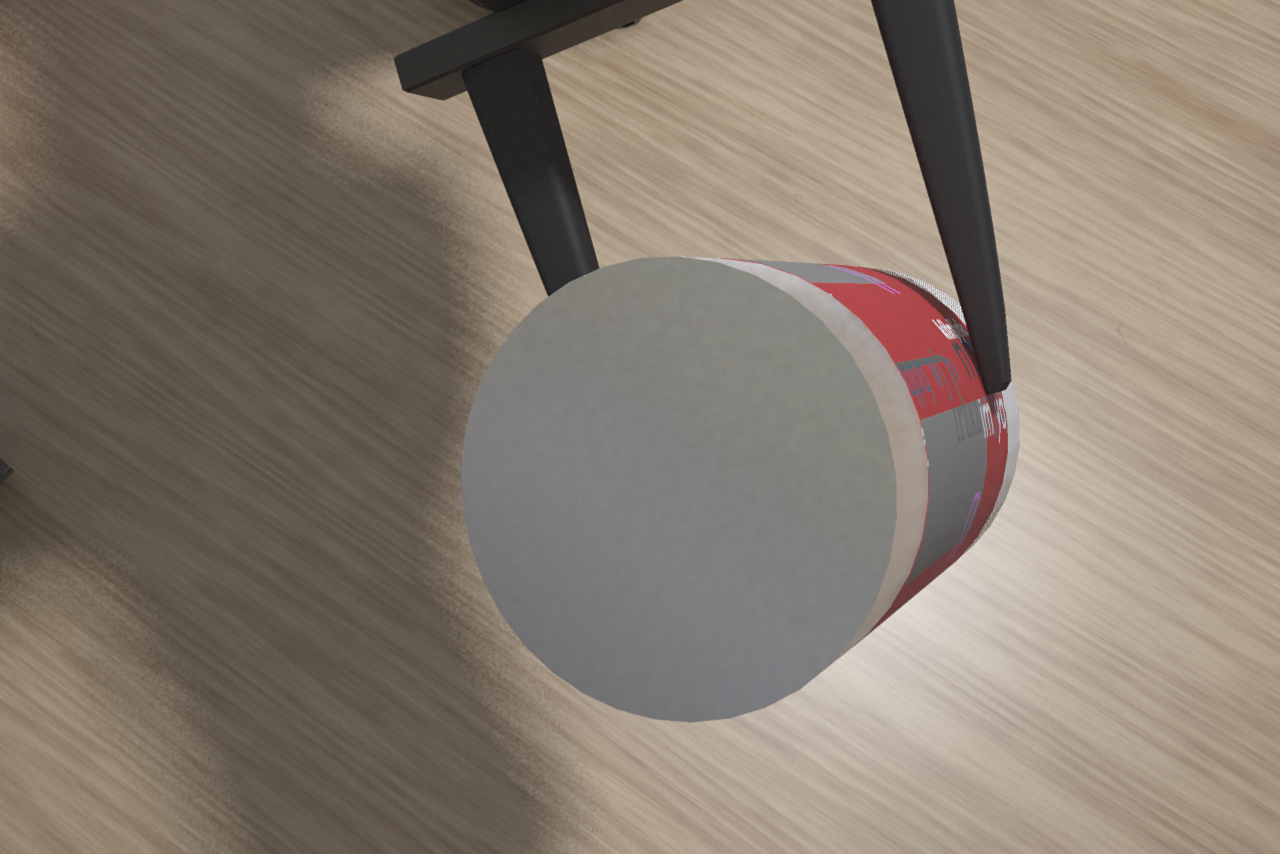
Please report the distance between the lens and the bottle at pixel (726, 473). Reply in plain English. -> The bottle at pixel (726, 473) has a depth from the camera of 6 inches.
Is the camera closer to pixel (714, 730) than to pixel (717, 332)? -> nope
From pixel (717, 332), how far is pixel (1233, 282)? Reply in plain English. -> From pixel (717, 332) to pixel (1233, 282) it is 15 inches.
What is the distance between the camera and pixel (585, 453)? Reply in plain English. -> Seen from the camera, pixel (585, 453) lies at a depth of 7 inches.
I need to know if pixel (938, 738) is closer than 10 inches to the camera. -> nope
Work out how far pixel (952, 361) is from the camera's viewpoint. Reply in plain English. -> The estimated depth of pixel (952, 361) from the camera is 8 inches.
